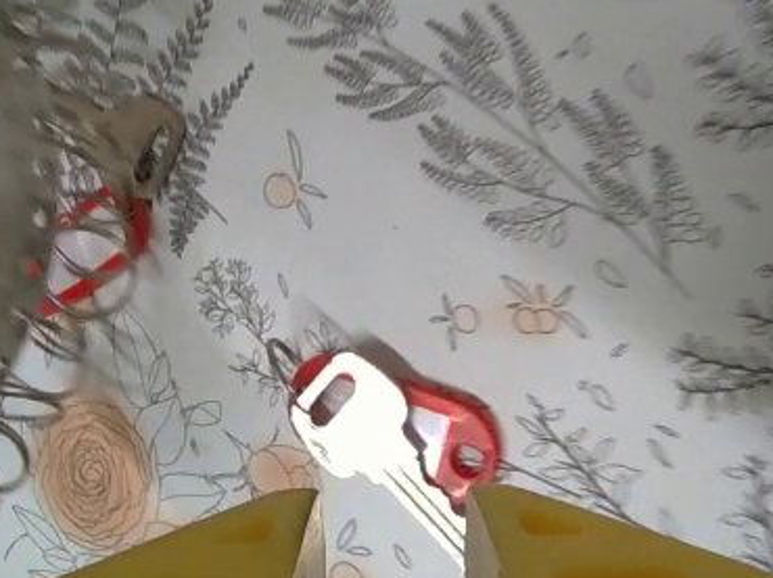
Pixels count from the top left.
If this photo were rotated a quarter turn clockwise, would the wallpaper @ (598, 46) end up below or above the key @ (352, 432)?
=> Below
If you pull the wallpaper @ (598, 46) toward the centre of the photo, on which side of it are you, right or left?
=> Left
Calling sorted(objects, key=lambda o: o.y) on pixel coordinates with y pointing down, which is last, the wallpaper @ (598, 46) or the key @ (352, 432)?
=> The key
